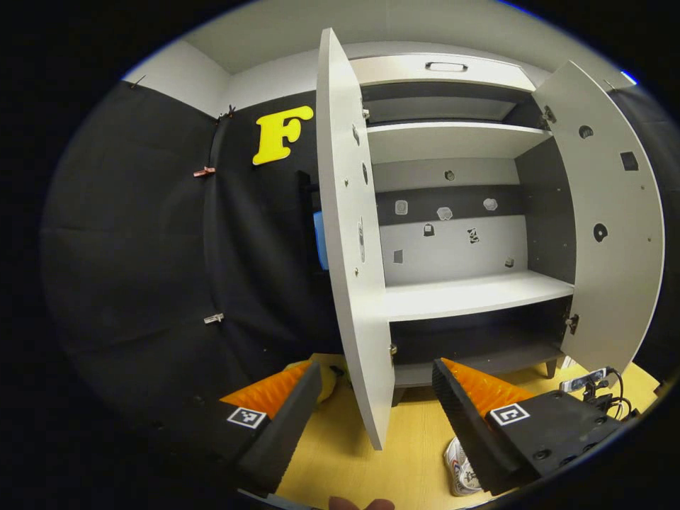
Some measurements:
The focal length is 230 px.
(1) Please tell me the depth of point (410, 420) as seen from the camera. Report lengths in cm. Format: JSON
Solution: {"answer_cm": 39.7}
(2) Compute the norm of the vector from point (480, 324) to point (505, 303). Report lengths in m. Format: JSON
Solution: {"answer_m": 0.298}
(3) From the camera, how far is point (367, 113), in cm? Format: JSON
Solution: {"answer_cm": 40.7}
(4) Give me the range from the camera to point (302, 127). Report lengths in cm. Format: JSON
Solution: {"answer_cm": 84.7}
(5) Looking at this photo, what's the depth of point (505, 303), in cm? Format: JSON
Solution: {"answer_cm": 36.2}
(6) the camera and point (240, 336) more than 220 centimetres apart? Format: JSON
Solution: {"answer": false}
